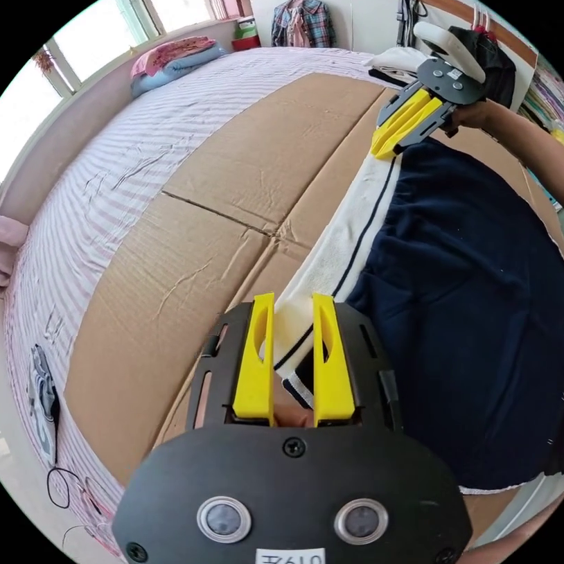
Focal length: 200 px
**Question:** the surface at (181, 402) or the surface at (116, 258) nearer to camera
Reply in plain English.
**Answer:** The surface at (181, 402), it seems.

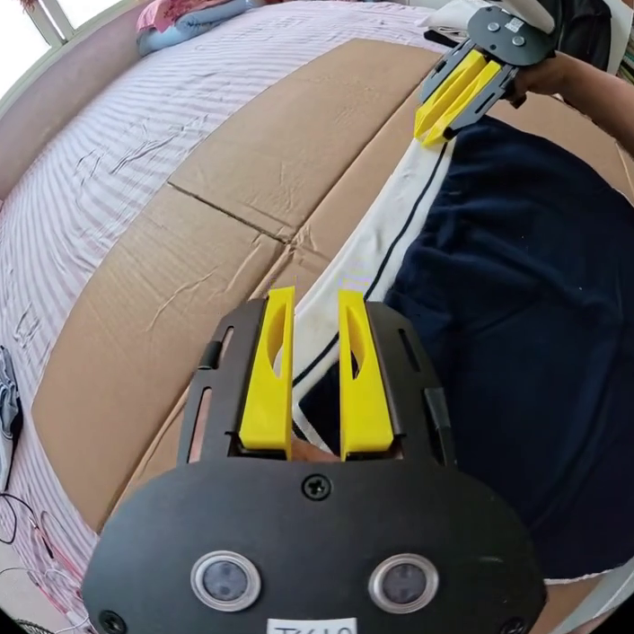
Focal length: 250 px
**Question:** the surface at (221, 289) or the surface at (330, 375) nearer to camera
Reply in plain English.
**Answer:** The surface at (330, 375), it seems.

